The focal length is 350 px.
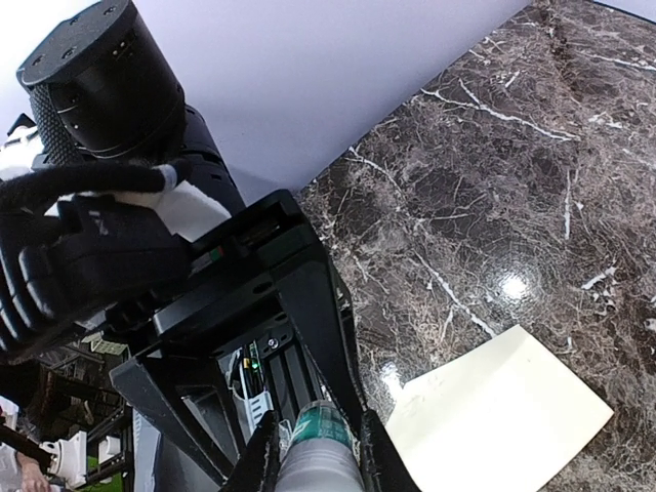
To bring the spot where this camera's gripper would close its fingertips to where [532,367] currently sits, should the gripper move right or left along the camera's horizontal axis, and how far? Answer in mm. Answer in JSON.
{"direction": "right", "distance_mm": 191}

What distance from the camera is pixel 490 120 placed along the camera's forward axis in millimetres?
416

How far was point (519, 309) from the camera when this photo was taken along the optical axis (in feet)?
0.972

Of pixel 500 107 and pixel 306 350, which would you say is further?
pixel 500 107

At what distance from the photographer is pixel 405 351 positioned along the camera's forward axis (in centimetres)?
35.5

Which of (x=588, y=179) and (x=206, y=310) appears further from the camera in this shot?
(x=588, y=179)

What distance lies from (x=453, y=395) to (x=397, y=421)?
6.4 cm

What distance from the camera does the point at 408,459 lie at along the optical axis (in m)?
0.292

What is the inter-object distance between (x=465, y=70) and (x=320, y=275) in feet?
1.746

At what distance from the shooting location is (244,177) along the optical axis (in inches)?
23.99

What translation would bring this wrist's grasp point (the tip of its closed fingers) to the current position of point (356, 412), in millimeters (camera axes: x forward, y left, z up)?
(19, -13, -6)

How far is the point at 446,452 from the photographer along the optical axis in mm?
273

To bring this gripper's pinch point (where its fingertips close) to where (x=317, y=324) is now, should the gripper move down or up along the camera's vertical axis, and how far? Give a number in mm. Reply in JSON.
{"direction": "up", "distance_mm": 26}

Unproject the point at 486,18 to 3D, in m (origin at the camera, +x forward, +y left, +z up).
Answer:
(0.496, -0.305, 0.414)

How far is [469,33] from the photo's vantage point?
20.09 inches

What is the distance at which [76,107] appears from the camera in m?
0.108

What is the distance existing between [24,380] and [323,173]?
99.76 inches

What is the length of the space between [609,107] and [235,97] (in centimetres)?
53.3

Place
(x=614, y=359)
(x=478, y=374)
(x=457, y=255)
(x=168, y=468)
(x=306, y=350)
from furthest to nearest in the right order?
(x=168, y=468) > (x=457, y=255) > (x=478, y=374) > (x=614, y=359) > (x=306, y=350)

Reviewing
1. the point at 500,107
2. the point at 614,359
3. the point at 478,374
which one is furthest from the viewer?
the point at 500,107

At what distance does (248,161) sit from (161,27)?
0.273 meters

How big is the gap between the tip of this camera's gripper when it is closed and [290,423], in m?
0.350

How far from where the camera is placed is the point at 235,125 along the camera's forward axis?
54.3 cm

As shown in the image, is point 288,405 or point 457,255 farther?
point 288,405

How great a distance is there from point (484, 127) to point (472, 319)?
25.9cm

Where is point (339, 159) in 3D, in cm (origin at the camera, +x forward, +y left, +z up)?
(58.8, -3.6, 14.9)

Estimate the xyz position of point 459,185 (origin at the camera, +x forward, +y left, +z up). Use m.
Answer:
(0.407, -0.175, 0.077)
